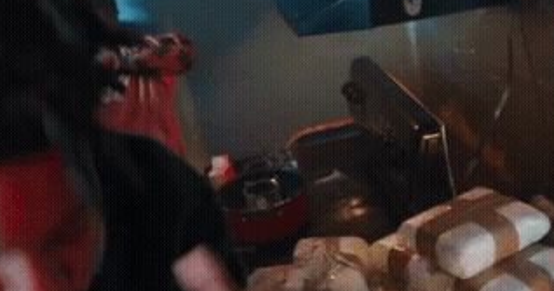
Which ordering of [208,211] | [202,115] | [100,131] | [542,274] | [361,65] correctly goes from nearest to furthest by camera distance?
[100,131] < [208,211] < [542,274] < [361,65] < [202,115]

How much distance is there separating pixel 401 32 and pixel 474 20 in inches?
17.1

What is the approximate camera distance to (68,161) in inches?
13.2

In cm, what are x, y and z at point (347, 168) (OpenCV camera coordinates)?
(14, 5, 129)

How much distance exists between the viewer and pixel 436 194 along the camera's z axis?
43.7 inches

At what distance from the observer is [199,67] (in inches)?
79.0

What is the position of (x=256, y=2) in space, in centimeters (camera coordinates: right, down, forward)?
(-7, -47, 191)

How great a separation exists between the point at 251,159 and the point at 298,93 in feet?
1.69

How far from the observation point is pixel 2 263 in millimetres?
332

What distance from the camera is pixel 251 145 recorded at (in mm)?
2047

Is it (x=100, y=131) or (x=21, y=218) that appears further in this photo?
(x=100, y=131)

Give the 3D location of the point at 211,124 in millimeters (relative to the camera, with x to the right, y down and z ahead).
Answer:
(-240, -75, 2040)

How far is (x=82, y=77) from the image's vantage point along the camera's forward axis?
0.36 m

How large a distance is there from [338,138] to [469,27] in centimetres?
35

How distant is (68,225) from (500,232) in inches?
27.9

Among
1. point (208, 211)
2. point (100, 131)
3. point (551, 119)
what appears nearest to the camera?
point (100, 131)

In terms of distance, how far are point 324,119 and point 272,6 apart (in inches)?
16.5

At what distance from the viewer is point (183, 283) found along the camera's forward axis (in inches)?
20.3

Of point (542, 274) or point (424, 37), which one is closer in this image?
point (542, 274)

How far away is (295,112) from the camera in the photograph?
2.02 meters

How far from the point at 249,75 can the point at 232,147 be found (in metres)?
0.26

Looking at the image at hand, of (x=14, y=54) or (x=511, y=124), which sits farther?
(x=511, y=124)

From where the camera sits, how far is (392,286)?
38.5 inches
